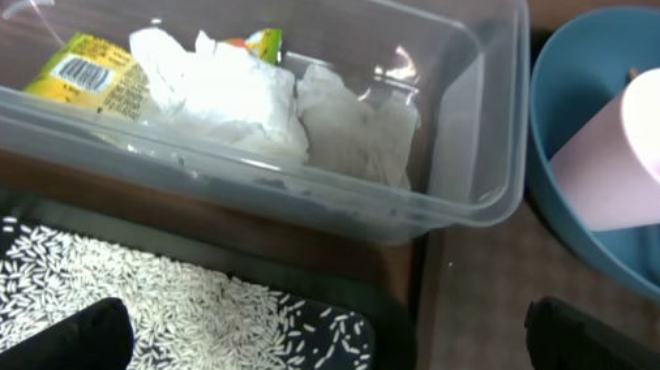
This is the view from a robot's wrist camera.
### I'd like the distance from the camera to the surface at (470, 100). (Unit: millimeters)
around 227 millimeters

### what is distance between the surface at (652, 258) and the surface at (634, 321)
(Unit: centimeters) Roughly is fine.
around 4 centimeters

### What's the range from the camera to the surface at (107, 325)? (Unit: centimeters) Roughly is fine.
around 9 centimeters

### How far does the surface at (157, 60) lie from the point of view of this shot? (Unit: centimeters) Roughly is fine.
around 23 centimeters

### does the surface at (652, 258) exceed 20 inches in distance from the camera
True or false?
false

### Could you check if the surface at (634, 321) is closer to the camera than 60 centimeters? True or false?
true

